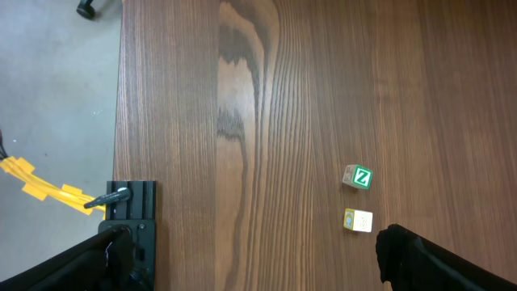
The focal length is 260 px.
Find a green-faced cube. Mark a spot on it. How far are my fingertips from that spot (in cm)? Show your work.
Where the fingertips would meet: pixel (256, 238), depth ≈ 9.5 cm
Green-faced cube: pixel (358, 175), depth ≈ 39.9 cm
Ahead = object depth − fingertip depth = 39.9 − 9.5 = 30.4 cm
Right of the fingertips ≈ 15.2 cm
Down from the fingertips ≈ 1.0 cm
Straight-line distance = √(ahead² + right² + down²) = √(30.4² + 15.2² + 1.0²) = 34.0 cm
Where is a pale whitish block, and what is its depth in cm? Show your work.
Pixel: (358, 221)
Edges: (356, 231), (359, 210)
Size in the image = √((359 − 356)² + (231 − 210)²) = 21 px
Actual size ≈ 3.2 cm
Distance from the camera = focal length × actual size ÷ size in the image = 260 × 3.2 ÷ 21 = 39.6 cm
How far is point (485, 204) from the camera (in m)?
0.470
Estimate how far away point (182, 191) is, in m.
0.380
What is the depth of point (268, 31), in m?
0.434
